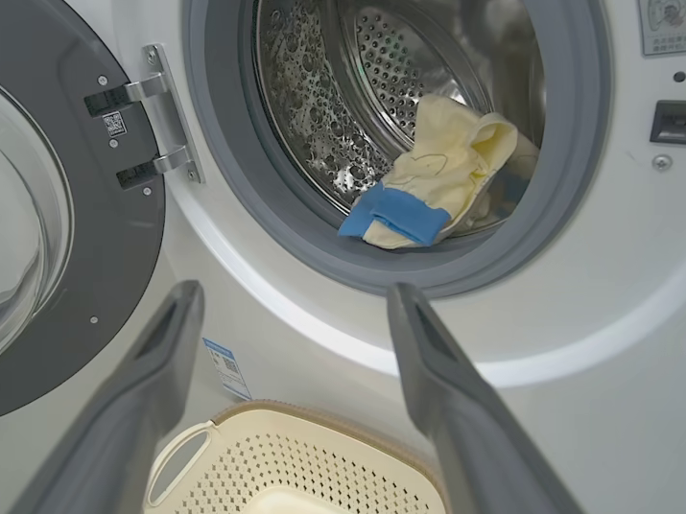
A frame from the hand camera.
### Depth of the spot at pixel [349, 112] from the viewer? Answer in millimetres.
It's roughly 675 mm from the lens.

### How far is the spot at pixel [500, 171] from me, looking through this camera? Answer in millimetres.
Looks like 403 mm.

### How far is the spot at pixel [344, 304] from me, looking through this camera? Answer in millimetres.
Maybe 439 mm.

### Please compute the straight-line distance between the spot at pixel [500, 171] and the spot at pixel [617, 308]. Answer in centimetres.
Roughly 15 cm in a straight line.

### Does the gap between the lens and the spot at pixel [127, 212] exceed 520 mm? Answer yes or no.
No

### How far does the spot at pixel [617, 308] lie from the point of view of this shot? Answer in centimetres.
About 30 cm.

